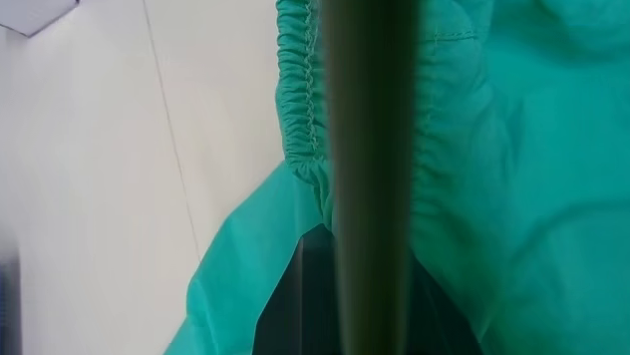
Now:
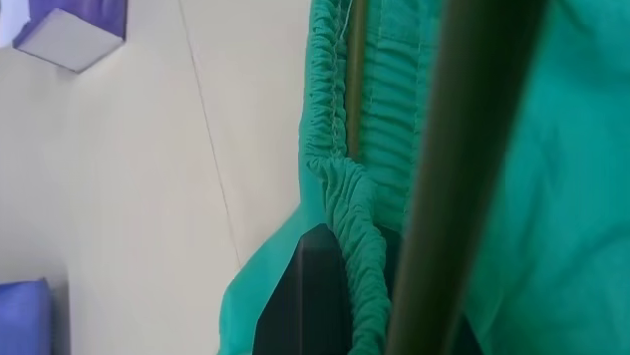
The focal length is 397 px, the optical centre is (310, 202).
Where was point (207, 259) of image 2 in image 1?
[162, 229]
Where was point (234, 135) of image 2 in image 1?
[191, 101]
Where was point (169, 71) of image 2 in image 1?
[126, 35]
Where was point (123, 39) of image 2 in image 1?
[76, 0]
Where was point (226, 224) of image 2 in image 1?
[182, 193]
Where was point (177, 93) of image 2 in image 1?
[134, 58]
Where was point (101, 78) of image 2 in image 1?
[54, 43]
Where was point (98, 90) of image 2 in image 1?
[50, 56]
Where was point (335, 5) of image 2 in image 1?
moved
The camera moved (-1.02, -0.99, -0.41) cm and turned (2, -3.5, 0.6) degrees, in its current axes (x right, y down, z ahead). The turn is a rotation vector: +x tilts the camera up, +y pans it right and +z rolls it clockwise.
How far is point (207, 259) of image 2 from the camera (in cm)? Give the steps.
In image 1: (162, 229)
Lens distortion: small
Corrected for the turn = (162, 229) rotated by (-2, 3.5, -0.6) degrees = (189, 244)
Parallax in x = 189 - 207 = -18 px
Pixels from centre = 189 - 310 = -121 px
Depth = (focal length * move right - pixels from centre * move ahead) / parallax = (397 * (-1.02) - (-121) * (-0.41)) / (-18) = (-404.94 - 49.61) / (-18) = -454.55 / (-18) = 25.3 cm
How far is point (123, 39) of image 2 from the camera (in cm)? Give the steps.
In image 1: (76, 0)
Lens distortion: small
Corrected for the turn = (76, 0) rotated by (-2, 3.5, -0.6) degrees = (109, 26)
Parallax in x = 109 - 123 = -14 px
Pixels from centre = 109 - 310 = -201 px
Depth = (focal length * move right - pixels from centre * move ahead) / parallax = (397 * (-1.02) - (-201) * (-0.41)) / (-14) = (-404.94 - 82.41) / (-14) = -487.35 / (-14) = 34.8 cm
